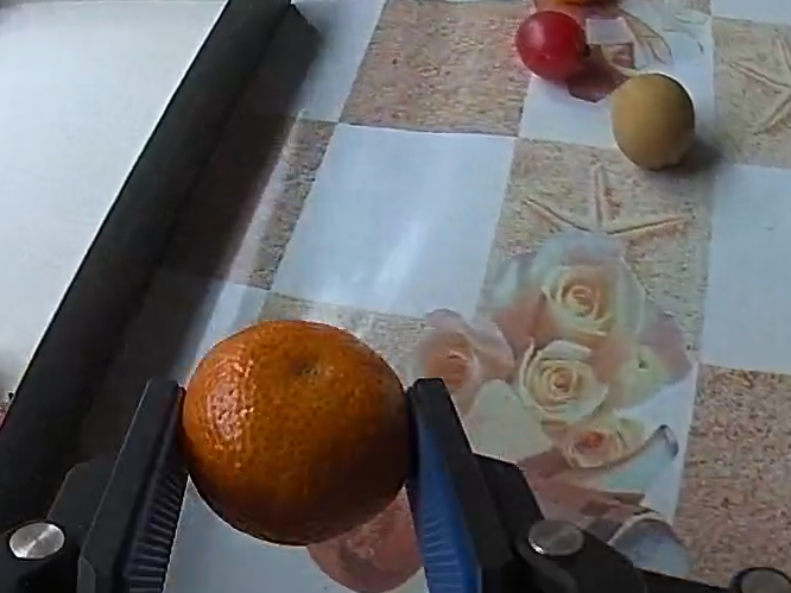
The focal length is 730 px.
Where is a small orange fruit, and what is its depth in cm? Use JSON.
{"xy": [299, 439], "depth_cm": 10.2}
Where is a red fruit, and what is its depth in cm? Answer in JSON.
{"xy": [550, 42], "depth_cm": 21.8}
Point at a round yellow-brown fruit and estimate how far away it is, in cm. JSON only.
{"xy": [650, 107], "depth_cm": 18.7}
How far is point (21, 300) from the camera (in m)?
0.248
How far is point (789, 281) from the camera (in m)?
0.167
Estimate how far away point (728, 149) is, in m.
0.195
